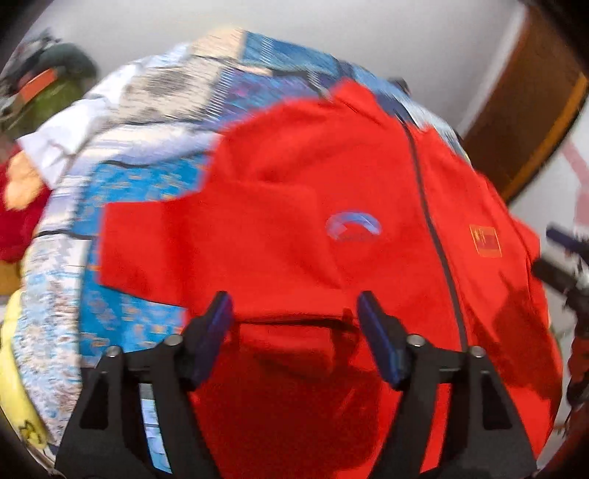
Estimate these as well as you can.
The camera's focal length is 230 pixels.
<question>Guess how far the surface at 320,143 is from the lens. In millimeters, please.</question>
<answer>Maybe 256 mm.</answer>
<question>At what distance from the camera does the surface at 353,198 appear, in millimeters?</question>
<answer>Close to 244 mm.</answer>
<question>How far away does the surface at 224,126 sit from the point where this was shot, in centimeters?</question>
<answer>Approximately 28.9 cm.</answer>
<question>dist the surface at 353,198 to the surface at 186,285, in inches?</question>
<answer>Just about 7.9 in.</answer>
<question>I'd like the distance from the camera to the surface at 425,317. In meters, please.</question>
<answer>It's about 0.174 m away.</answer>
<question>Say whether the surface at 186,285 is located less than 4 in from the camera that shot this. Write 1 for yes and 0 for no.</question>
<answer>0</answer>
